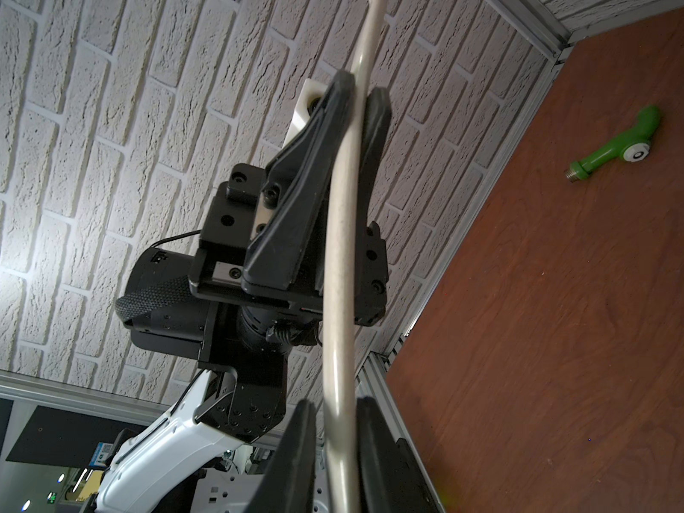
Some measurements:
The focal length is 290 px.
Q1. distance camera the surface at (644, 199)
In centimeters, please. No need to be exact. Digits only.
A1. 34

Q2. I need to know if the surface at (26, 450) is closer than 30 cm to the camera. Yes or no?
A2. No

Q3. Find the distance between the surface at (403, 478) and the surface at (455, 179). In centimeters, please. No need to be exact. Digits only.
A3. 63

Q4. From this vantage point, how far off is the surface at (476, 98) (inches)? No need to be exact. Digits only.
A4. 22

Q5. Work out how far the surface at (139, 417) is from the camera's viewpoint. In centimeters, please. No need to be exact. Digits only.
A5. 63

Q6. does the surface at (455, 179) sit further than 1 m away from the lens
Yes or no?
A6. No

